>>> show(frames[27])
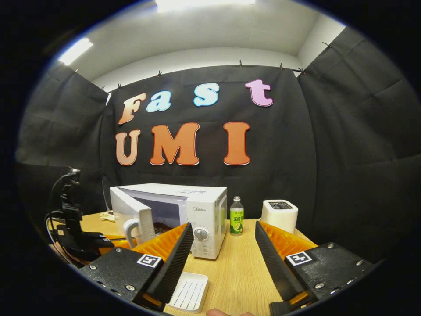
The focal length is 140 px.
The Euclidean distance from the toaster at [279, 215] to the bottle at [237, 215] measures 18.8 cm.
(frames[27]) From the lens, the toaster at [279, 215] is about 40.9 cm away.
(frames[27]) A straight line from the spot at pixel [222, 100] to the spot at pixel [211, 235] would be 87.8 cm long.
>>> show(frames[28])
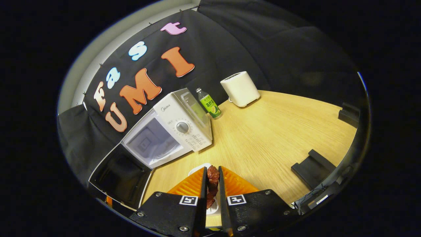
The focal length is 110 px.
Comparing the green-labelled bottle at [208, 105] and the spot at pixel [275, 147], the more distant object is the green-labelled bottle at [208, 105].
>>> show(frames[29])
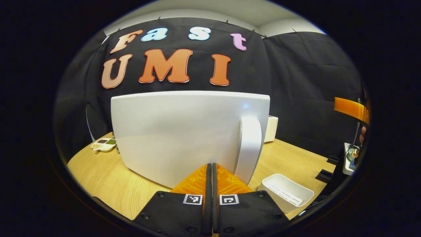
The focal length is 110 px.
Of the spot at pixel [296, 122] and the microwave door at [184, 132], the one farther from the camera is the spot at pixel [296, 122].
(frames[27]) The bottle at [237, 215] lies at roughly 53.4 cm from the camera.
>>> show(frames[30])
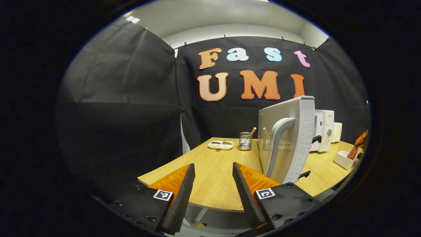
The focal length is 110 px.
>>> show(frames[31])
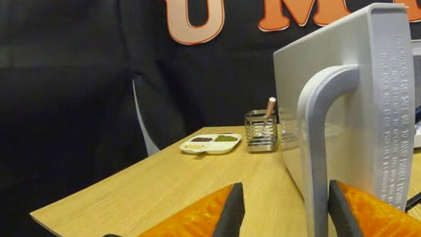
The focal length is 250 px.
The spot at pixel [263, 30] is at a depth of 85.8 cm.
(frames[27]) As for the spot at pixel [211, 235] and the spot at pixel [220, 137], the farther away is the spot at pixel [220, 137].
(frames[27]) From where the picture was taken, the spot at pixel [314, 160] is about 70.3 cm away.
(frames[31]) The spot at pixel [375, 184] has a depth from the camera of 11.0 cm.
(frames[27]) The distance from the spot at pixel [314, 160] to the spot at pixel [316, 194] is 25.4 cm.
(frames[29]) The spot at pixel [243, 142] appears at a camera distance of 10.5 cm.
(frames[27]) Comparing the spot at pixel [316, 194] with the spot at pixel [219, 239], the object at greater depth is the spot at pixel [316, 194].
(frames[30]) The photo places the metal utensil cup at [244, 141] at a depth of 58.9 cm.
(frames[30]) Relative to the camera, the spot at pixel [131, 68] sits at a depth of 53.4 cm.
